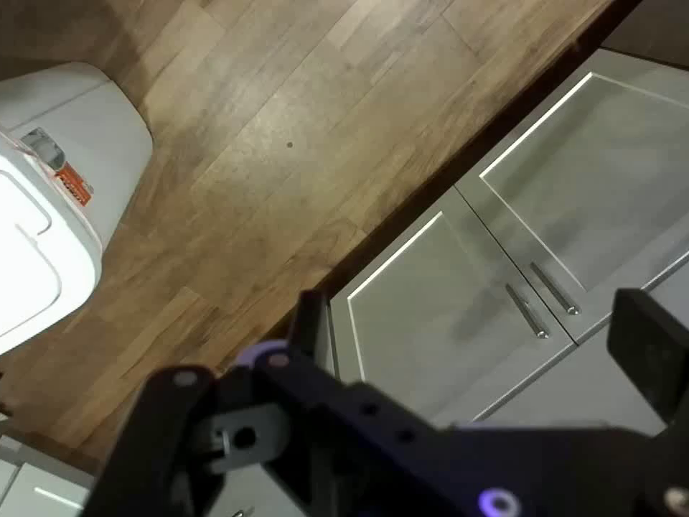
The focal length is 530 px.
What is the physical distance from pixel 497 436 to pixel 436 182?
1.277m

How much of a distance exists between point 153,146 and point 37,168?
54.7 centimetres

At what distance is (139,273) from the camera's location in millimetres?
1370

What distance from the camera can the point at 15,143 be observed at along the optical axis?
0.694 metres

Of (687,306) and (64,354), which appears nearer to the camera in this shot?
(687,306)

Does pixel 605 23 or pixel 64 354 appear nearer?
pixel 605 23

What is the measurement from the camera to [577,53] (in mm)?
1211

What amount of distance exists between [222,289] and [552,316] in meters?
0.918

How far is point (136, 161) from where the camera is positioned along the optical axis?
3.525 ft

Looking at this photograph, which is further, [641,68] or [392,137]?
[392,137]

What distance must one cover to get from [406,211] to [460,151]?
202 millimetres

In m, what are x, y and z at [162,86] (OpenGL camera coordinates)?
(-0.391, 0.372, -1.163)

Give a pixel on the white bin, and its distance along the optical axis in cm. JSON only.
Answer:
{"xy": [90, 128], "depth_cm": 91.9}

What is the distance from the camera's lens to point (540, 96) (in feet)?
4.107

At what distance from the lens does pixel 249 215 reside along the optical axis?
1.326 meters

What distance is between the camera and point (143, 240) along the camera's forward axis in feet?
4.365

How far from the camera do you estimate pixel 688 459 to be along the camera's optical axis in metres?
0.076

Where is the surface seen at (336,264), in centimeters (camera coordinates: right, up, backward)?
(-1.9, -1.6, -141.8)
